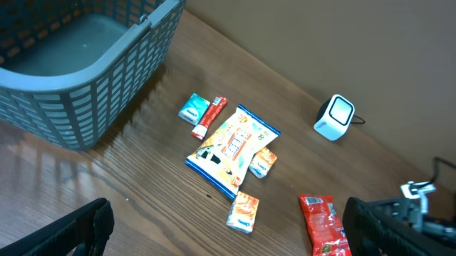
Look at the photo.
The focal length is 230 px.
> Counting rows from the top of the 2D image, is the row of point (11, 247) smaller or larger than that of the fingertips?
The row number is larger for point (11, 247).
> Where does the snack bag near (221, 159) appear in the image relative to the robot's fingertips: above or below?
The snack bag near (221, 159) appears above the robot's fingertips in the image.
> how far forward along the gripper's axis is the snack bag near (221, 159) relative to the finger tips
It's 38.0 centimetres.
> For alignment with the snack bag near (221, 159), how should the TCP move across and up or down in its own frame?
It's 1.6 centimetres left and 22.9 centimetres down.
